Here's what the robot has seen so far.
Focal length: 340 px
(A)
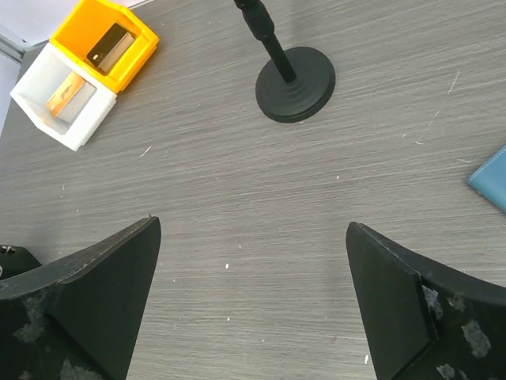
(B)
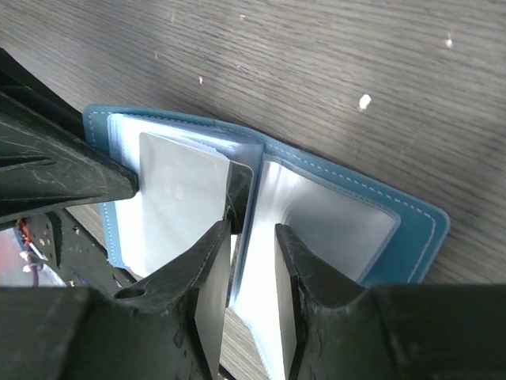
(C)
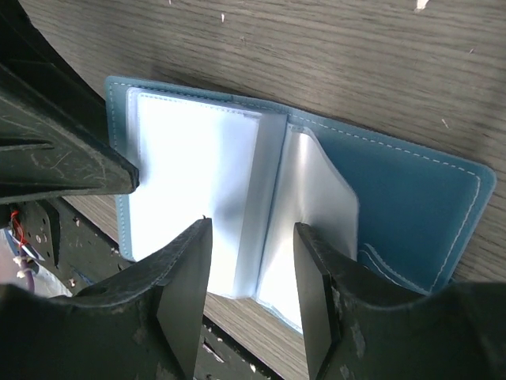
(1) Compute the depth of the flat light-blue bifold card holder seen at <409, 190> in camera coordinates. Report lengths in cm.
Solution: 12 cm
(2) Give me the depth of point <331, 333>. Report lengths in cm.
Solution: 7 cm
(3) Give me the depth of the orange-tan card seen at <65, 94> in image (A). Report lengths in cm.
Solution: 63 cm
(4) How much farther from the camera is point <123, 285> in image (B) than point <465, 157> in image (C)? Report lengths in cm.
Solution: 18 cm
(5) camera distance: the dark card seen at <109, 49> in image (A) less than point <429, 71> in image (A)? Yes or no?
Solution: no
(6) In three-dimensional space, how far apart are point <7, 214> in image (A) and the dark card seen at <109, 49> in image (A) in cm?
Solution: 37 cm
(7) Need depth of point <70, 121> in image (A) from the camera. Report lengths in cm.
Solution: 63 cm
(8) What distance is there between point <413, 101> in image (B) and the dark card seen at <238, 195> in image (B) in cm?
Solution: 8 cm
